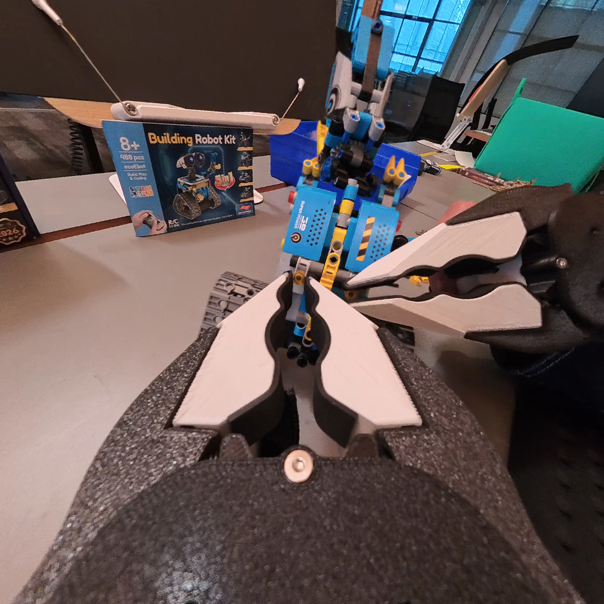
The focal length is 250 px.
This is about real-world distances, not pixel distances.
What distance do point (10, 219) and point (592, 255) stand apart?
19.06 inches

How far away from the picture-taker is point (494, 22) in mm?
4568

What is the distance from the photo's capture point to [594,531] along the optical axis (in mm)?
172

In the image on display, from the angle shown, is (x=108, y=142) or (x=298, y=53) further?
(x=298, y=53)

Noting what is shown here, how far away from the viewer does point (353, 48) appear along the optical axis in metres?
0.141

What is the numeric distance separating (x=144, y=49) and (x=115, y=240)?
21.1 cm

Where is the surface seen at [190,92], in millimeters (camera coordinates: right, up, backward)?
(-137, 256, -310)

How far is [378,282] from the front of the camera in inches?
5.49

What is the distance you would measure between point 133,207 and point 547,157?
4.612 ft

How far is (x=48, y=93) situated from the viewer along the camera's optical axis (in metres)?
0.243

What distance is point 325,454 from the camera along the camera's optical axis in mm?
193

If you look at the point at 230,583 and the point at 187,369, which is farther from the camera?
the point at 187,369

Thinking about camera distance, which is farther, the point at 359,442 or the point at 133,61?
the point at 133,61

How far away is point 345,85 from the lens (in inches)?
5.42

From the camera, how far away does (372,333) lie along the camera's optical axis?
92 millimetres

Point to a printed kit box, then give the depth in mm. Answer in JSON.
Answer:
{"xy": [183, 183], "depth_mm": 338}

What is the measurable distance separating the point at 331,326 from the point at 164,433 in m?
0.061

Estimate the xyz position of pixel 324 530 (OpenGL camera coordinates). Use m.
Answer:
(0.004, -0.039, -0.043)
